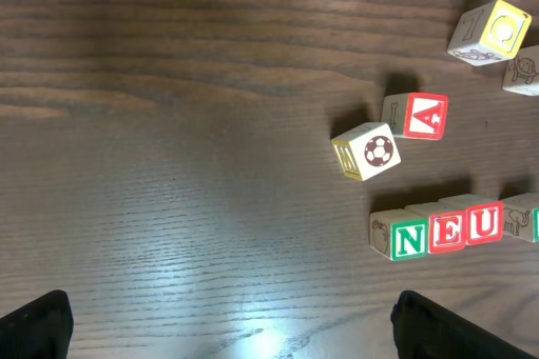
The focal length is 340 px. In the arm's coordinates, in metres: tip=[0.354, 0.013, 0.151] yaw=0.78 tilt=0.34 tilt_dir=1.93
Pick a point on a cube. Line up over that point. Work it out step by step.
Cube: pixel (493, 26)
Going straight down, the gripper lands at: (196, 204)
Error right in the picture ≈ 0.196 m
Error up in the picture ≈ 0.123 m
Picture right, in the arm's axes = (cos(yaw), sin(yaw)) = (cos(0.78), sin(0.78)) = (0.711, 0.703)
Picture up, in the arm's axes = (-sin(yaw), cos(yaw)) = (-0.703, 0.711)
Move = error right × picture right + error up × picture up = 0.196 × (0.711, 0.703) + 0.123 × (-0.703, 0.711) = (0.053, 0.225) m
Goal = tip + move = (0.354, 0.013) + (0.053, 0.225) = (0.407, 0.238) m
Length of the move = √(0.053² + 0.225²) = 0.231 m
Lined up before moving (within 0.02 m)? 0.231 ≥ 0.02, so no
